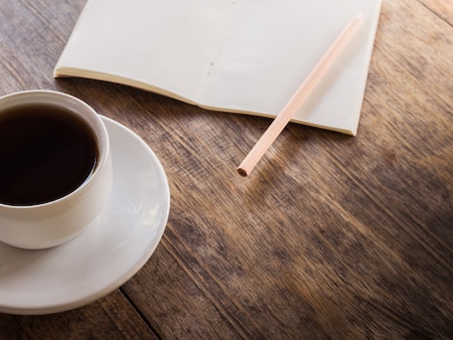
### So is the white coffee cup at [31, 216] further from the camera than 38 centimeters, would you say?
yep

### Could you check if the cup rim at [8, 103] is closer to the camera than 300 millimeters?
nope

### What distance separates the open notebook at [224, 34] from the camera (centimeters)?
The open notebook at [224, 34] sits about 69.6 centimeters away.

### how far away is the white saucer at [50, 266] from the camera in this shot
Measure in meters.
It's about 0.533 meters away.

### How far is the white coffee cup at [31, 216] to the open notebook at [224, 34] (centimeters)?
I get 25.2 centimeters.

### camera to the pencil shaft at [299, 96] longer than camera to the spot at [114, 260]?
yep

